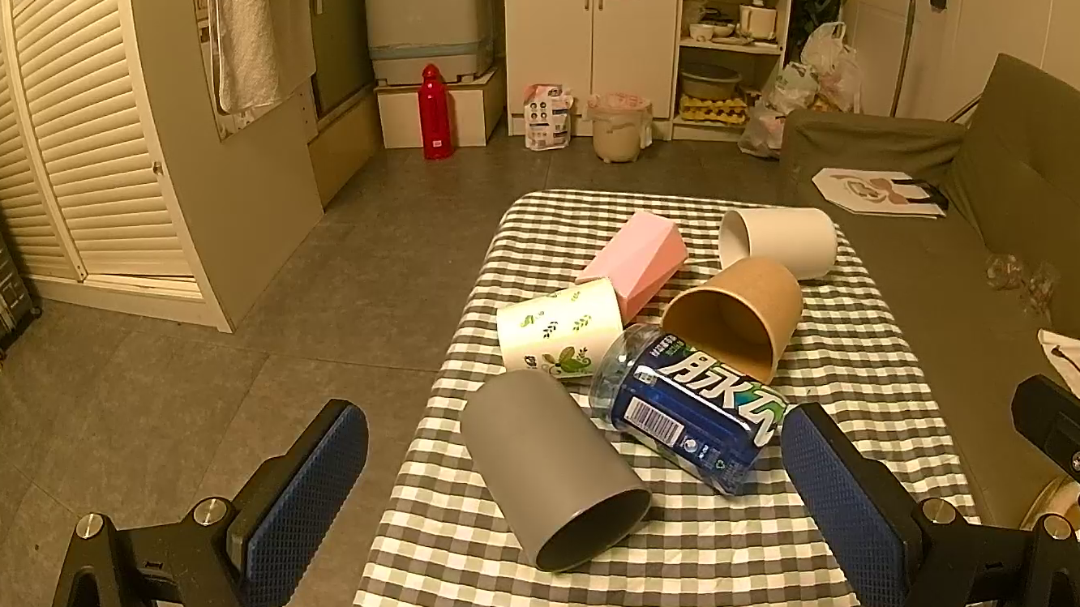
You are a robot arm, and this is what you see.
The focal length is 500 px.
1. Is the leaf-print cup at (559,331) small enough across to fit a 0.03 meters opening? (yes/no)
no
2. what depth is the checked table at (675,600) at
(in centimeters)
~22.0 centimeters
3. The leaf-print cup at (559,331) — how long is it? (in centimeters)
~8.4 centimeters
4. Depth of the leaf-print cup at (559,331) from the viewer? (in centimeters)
~32.3 centimeters
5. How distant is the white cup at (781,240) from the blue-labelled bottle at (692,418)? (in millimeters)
~221 millimeters
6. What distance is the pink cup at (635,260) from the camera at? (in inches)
~15.7 inches
